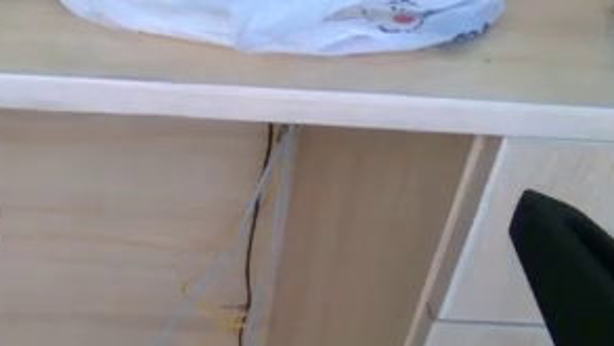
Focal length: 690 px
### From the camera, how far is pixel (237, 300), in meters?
Its depth is about 1.008 m.

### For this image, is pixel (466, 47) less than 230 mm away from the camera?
No

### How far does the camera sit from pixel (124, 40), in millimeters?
It's about 376 mm away.

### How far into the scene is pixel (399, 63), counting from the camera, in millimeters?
Approximately 395 mm.

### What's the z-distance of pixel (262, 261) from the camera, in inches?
Looks like 37.7 in.

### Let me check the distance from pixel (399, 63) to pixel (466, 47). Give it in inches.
They're about 2.2 in apart.

